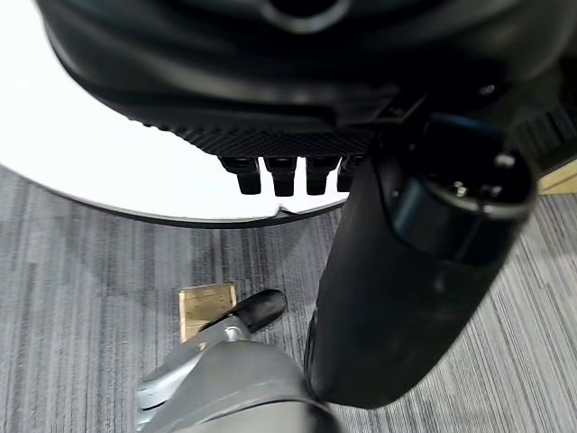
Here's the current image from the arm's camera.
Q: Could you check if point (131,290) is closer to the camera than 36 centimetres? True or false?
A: False
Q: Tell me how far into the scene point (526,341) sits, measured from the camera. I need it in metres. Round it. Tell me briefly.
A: The camera is separated from point (526,341) by 0.72 metres.
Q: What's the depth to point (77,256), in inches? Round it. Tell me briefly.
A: Point (77,256) lies at roughly 25 inches from the camera.
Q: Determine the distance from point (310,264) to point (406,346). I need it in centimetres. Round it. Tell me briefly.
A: The vector from point (310,264) to point (406,346) has a length of 62 centimetres.
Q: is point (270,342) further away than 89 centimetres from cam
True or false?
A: False
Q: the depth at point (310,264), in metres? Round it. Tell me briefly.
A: The camera is separated from point (310,264) by 0.69 metres.
